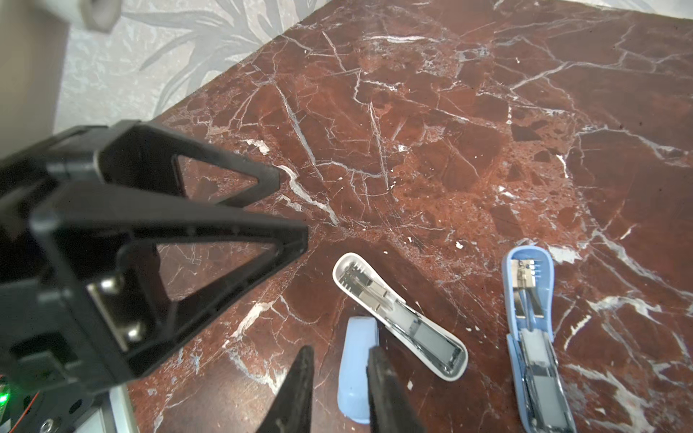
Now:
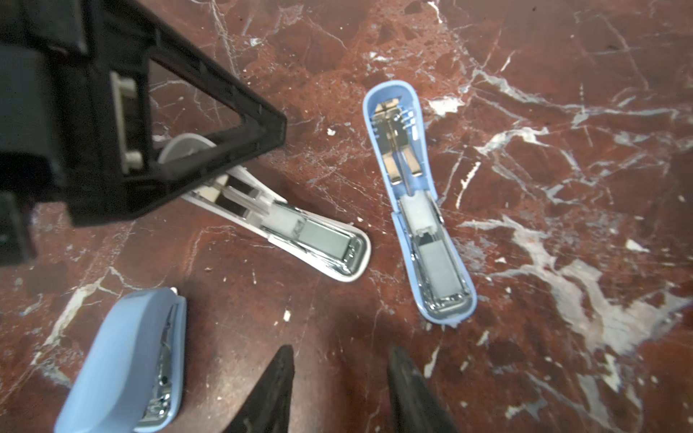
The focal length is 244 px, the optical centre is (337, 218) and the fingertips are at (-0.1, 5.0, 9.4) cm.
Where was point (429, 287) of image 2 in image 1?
[537, 412]
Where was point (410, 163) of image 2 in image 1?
[533, 304]
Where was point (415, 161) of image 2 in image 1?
[538, 304]
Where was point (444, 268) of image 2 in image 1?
[552, 402]
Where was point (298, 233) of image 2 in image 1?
[413, 330]
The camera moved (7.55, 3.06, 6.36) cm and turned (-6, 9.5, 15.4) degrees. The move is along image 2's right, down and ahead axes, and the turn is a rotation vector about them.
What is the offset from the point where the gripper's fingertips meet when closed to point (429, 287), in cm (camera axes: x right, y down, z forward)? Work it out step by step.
Match in image 1: (537, 412)
Lens distortion: small
Corrected for the turn = (537, 412) rotated by (6, -9.5, -15.4) degrees = (500, 311)
Shift in x = 500 - 429 = 71 px
Pixels from centre = 500 - 337 = 163 px
Depth = (focal length · move right - pixels from centre · move ahead) / shift = (244 · 7.55 - 163 · 6.36) / 71 = (1842.2 - 1036.68) / 71 = 805.52 / 71 = 11.3 cm
Right of the camera ≈ 4.2 cm
Down from the camera ≈ 3.0 cm
Offset = (right, down, depth) - fingertips = (4.2, 3.0, 11.3) - (-0.1, 5.0, 9.4) = (4.3, -2.0, 1.9) cm
Between the fingers? no
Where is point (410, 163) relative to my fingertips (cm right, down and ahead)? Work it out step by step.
Match in image 1: (533, 304)
Lens distortion: small
Corrected for the turn = (533, 304) rotated by (6, -9.5, -15.4) degrees = (481, 226)
Shift in x = 481 - 410 = 71 px
Pixels from centre = 481 - 337 = 144 px
Depth = (focal length · move right - pixels from centre · move ahead) / shift = (244 · 7.55 - 144 · 6.36) / 71 = (1842.2 - 915.84) / 71 = 926.36 / 71 = 13.0 cm
Right of the camera ≈ 3.9 cm
Down from the camera ≈ -2.7 cm
Offset = (right, down, depth) - fingertips = (3.9, -2.7, 13.0) - (-0.1, 5.0, 9.4) = (4.0, -7.7, 3.6) cm
Between the fingers? no
